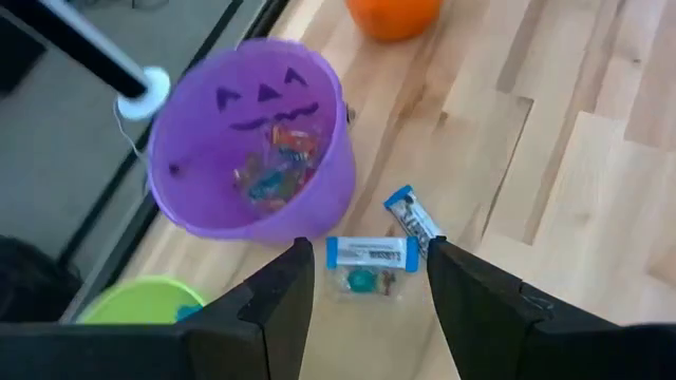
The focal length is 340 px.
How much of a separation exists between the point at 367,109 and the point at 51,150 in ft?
6.766

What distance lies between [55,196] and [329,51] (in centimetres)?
184.4

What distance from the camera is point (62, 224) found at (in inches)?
62.50

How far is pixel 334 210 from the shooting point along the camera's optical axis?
329 mm

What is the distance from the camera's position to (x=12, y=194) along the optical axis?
1729mm

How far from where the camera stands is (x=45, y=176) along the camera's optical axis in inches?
67.50

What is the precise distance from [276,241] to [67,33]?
1573 millimetres

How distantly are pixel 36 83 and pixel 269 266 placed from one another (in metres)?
2.669

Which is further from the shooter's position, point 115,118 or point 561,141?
point 115,118

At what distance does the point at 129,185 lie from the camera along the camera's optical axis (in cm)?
156.6

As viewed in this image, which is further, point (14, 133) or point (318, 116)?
point (14, 133)

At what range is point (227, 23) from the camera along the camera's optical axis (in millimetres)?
1765

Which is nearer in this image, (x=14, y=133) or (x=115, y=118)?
(x=115, y=118)

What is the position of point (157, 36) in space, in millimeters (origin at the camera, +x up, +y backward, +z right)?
(865, -1868, -1009)

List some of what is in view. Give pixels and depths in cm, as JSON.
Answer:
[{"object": "small greenish candy", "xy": [361, 279], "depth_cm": 34.1}]

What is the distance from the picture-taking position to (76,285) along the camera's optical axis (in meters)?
1.375

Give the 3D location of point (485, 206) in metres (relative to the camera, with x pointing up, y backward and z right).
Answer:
(-0.013, -0.344, 0.145)

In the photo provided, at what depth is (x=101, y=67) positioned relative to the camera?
4.874 feet
